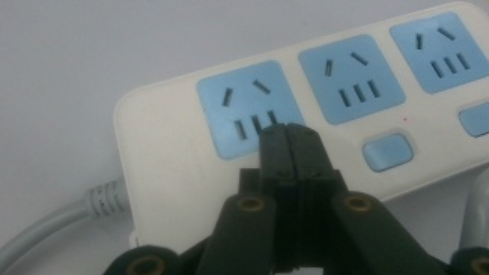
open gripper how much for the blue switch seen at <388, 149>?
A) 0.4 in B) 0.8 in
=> A
